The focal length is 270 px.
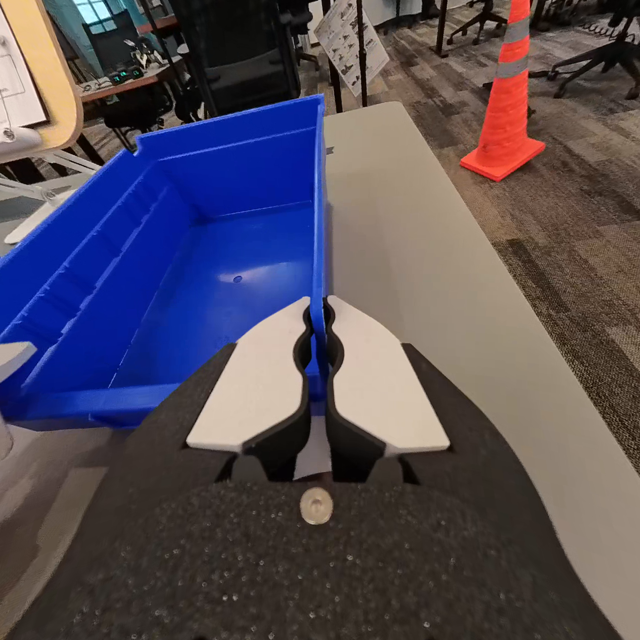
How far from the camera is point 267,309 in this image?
241 millimetres

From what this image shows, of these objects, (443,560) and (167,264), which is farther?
(167,264)

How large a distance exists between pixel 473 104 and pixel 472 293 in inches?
108.76

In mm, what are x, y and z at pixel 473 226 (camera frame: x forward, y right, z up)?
(259, 148, 90)

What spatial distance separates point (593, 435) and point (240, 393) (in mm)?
184

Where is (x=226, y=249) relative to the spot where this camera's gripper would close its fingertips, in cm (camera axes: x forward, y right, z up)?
(16.5, -10.7, 7.1)

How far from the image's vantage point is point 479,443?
0.210 feet

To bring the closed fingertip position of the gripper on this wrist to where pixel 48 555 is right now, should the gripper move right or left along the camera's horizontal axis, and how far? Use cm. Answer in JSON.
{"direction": "left", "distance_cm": 15.9}

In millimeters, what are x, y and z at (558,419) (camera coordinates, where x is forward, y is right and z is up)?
(150, 133, -56)

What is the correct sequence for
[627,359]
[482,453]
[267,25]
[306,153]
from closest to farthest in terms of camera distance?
[482,453] < [306,153] < [627,359] < [267,25]

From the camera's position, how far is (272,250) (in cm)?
29.1

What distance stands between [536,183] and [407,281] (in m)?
1.698

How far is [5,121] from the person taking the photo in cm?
30.6

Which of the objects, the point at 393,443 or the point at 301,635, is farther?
the point at 393,443

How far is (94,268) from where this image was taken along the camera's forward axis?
223 millimetres

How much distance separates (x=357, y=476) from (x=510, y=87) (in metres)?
1.780

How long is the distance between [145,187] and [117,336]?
6.40 inches

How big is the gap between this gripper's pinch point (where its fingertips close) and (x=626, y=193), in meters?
1.853

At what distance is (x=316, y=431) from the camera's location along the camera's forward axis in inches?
6.79

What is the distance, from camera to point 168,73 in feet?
6.172

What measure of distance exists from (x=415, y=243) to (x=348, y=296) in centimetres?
9.0

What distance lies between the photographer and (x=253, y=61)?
137.0cm

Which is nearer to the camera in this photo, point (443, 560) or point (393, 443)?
point (443, 560)

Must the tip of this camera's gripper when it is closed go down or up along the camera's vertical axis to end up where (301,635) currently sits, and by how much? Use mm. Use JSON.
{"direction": "down", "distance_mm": 52}

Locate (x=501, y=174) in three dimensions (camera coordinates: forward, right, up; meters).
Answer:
(1.412, 0.954, 0.767)

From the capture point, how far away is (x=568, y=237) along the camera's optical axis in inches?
44.85

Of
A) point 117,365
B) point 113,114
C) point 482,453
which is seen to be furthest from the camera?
point 113,114
